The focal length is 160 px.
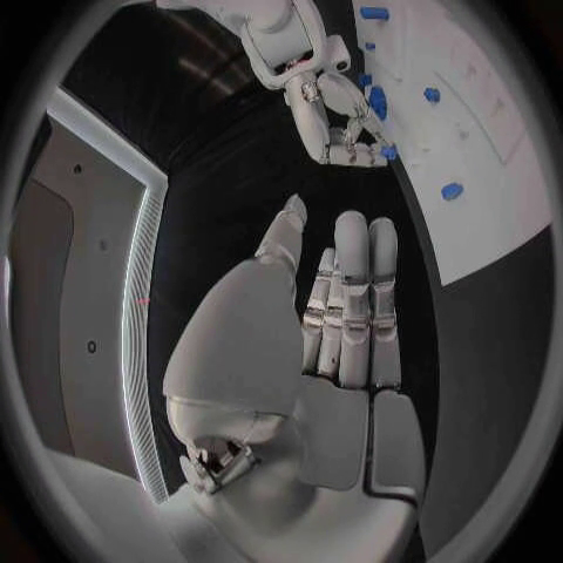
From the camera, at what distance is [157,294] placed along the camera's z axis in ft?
3.593

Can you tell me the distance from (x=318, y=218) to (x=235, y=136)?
3.300 ft

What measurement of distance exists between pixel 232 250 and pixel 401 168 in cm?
81.2

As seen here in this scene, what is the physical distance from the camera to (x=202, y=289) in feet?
2.940

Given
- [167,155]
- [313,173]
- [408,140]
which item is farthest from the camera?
[167,155]

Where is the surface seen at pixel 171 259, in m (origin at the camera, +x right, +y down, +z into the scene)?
(-0.886, -0.149, 1.092)

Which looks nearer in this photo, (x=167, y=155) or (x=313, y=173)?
(x=313, y=173)

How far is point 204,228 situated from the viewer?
3.257 feet

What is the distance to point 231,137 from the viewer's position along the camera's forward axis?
1105 millimetres

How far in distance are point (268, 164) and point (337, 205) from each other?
0.497 metres

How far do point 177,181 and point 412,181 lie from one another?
190.4cm

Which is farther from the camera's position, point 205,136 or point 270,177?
point 205,136

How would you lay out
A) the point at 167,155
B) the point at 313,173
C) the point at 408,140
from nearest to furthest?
the point at 408,140 < the point at 313,173 < the point at 167,155

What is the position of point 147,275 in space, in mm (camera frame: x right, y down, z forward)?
(-1258, -60, 1167)

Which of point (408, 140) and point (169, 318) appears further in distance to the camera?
point (169, 318)

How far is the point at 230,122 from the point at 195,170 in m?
0.491

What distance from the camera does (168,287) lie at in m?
1.046

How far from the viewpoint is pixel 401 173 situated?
215 mm

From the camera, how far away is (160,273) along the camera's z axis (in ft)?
3.721

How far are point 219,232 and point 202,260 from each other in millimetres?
185

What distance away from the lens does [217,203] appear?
990 millimetres

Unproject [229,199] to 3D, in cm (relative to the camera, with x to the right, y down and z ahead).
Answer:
(-34.8, -43.0, 95.0)

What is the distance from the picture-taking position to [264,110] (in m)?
1.035
